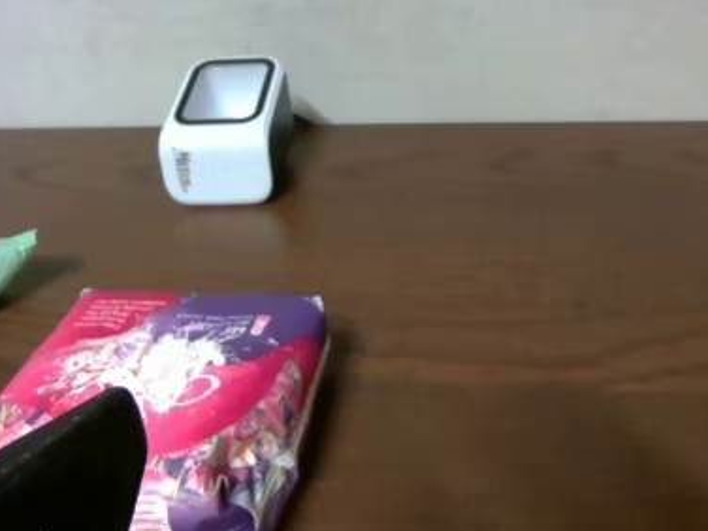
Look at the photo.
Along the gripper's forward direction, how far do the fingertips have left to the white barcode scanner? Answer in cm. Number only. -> 38.2
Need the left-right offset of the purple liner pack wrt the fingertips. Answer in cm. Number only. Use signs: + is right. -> -9.7
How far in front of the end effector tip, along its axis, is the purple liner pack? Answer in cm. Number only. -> 13.8
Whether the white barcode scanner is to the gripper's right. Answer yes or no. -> No.
